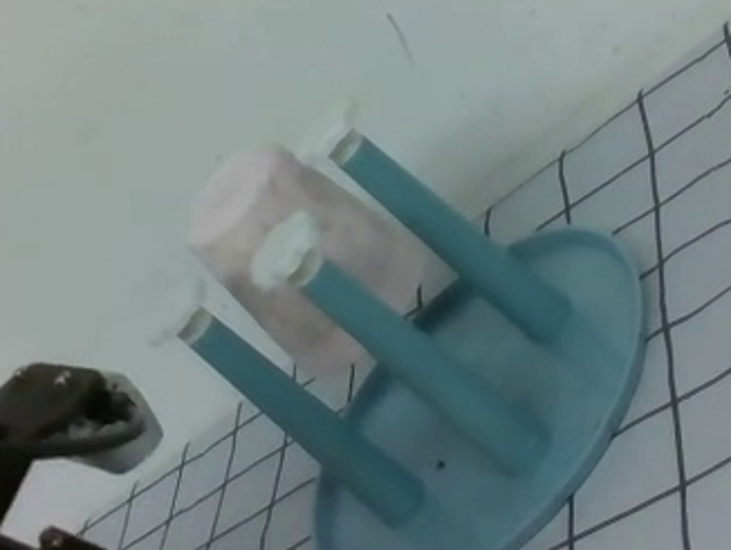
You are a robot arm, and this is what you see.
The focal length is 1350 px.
Operator: What's the depth to the spot at pixel 530,147?
Options: 135.4 centimeters | 62.0 centimeters | 13.0 centimeters | 28.4 centimeters
Robot: 62.0 centimeters
Operator: the depth at the spot at pixel 265,517?
Options: 61.9 centimeters | 32.5 centimeters | 224.3 centimeters | 117.9 centimeters
Robot: 61.9 centimeters
Operator: What's the distance to the spot at pixel 137,182 from the camera position?
Options: 38.0 centimeters | 22.9 centimeters | 63.1 centimeters | 13.8 centimeters
Robot: 63.1 centimeters
Operator: Depth estimate for the spot at pixel 173,443, please.
Options: 132.8 centimeters | 72.7 centimeters
Robot: 72.7 centimeters
